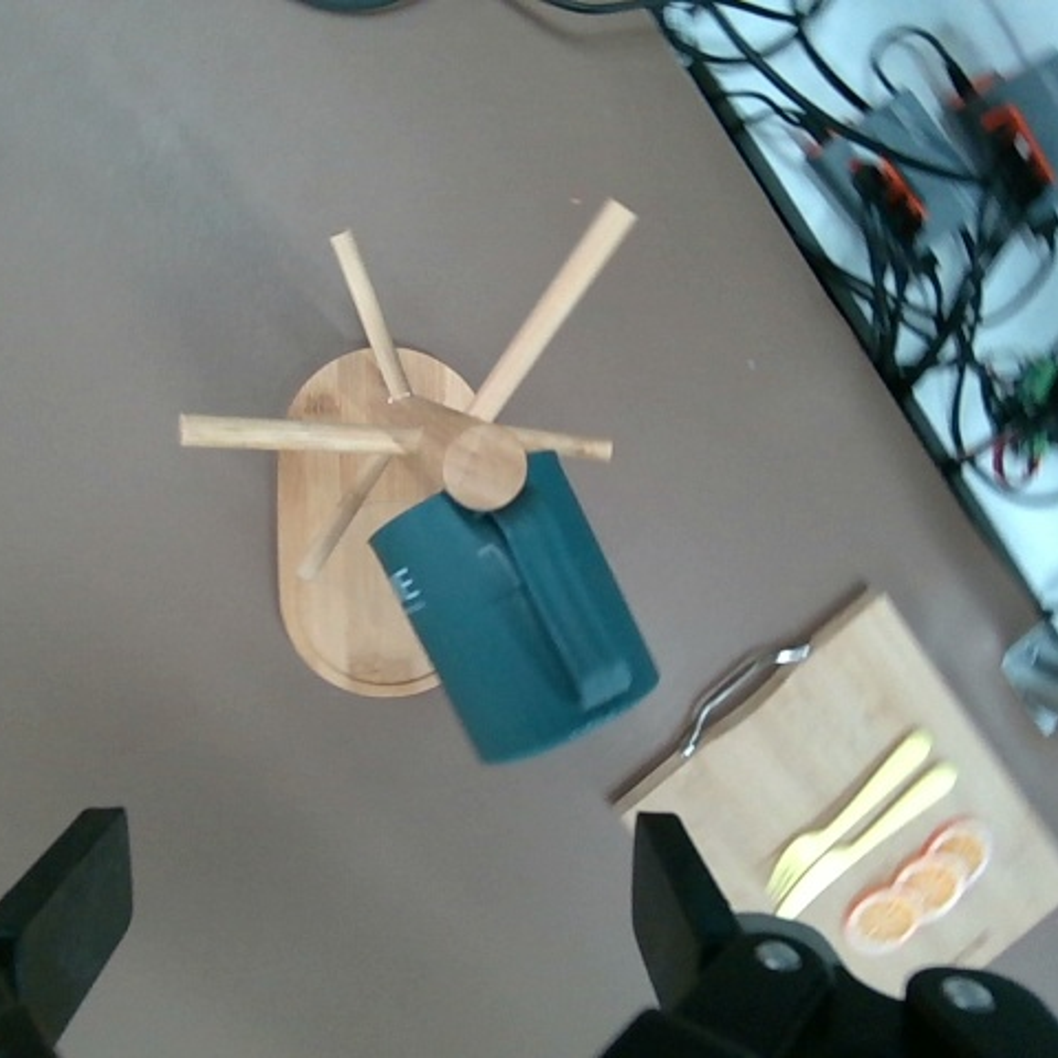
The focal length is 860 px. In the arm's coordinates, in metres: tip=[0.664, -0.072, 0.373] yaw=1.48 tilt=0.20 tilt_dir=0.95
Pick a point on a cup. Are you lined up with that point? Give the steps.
Cup: at (510, 607)
Spot straight below the gripper: (312, 531)
Offset right in the image ≈ 0.057 m
Offset up in the image ≈ 0.016 m (measured in the arm's xy plane; from this camera angle, the point appears below the landing spot)
Image right, in the arm's axes = (cos(yaw), sin(yaw)) = (cos(1.48), sin(1.48)) = (0.091, 0.996)
Image up, in the arm's axes = (-sin(yaw), cos(yaw)) = (-0.996, 0.091)
Move = offset right × image right + offset up × image up = 0.057 × (0.091, 0.996) + 0.016 × (-0.996, 0.091) = (-0.011, 0.058) m
Goal = tip + move = (0.664, -0.072) + (-0.011, 0.058) = (0.653, -0.014) m
Length of the move = √((-0.011)² + 0.058²) = 0.059 m
Lined up (within 0.02 m)? 0.059 ≥ 0.02, so no
